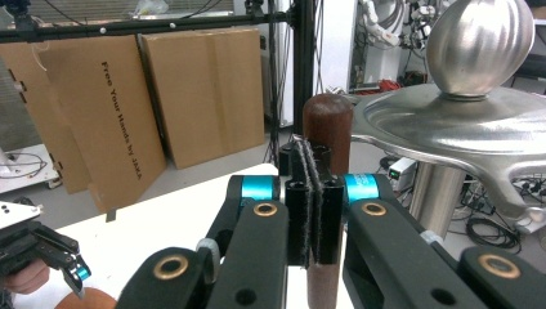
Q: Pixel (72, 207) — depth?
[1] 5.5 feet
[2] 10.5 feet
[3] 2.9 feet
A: 1
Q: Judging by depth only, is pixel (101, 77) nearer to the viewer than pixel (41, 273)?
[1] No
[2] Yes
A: 1
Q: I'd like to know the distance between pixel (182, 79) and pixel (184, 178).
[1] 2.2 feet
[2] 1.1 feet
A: 1
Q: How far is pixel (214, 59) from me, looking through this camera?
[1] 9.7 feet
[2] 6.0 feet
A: 2
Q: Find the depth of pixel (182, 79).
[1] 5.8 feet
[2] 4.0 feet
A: 1
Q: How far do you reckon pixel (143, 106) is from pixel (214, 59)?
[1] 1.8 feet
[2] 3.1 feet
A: 1
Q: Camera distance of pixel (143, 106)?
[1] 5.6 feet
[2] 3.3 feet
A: 1
